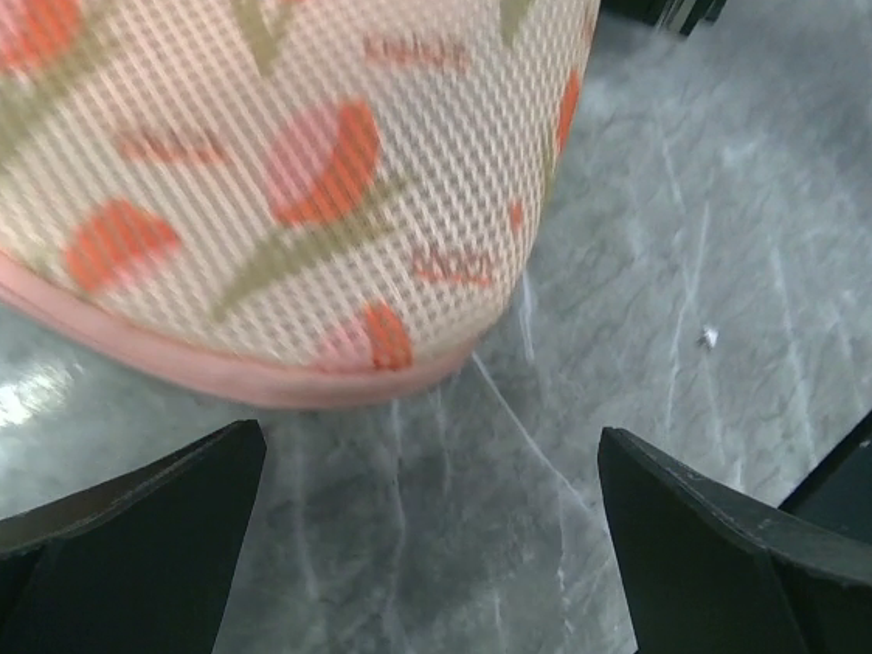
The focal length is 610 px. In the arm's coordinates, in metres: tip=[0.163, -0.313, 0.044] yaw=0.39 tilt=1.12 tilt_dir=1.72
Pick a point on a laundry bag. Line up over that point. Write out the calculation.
Laundry bag: pixel (270, 198)
Where the gripper would land: (385, 444)
Error right in the image: about -0.044 m
Error up in the image: about 0.044 m
Image right, in the arm's axes = (cos(yaw), sin(yaw)) = (cos(0.39), sin(0.39)) = (0.925, 0.380)
Image up, in the arm's axes = (-sin(yaw), cos(yaw)) = (-0.380, 0.925)
Move = error right * image right + error up * image up = -0.044 * (0.925, 0.380) + 0.044 * (-0.380, 0.925) = (-0.057, 0.024) m
New position = tip + move = (0.163, -0.313) + (-0.057, 0.024) = (0.106, -0.289) m
Distance to move = sqrt((-0.057)^2 + 0.024^2) = 0.062 m
Lined up before the move (within 0.02 m)? 0.062 >= 0.02, so no
